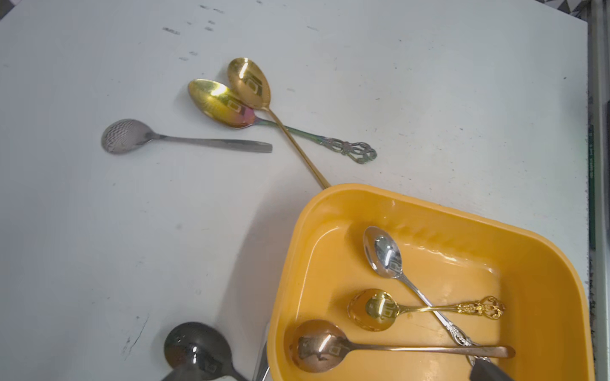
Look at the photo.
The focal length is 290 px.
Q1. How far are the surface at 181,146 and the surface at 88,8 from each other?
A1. Roughly 0.219 metres.

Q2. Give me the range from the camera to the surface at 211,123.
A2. The camera is 0.327 metres from the surface at 211,123.

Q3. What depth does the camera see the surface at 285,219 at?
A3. It's about 0.289 metres away.

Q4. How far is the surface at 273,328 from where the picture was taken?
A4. Its depth is about 0.195 metres.

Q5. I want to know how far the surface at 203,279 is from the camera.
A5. 0.265 metres or so.

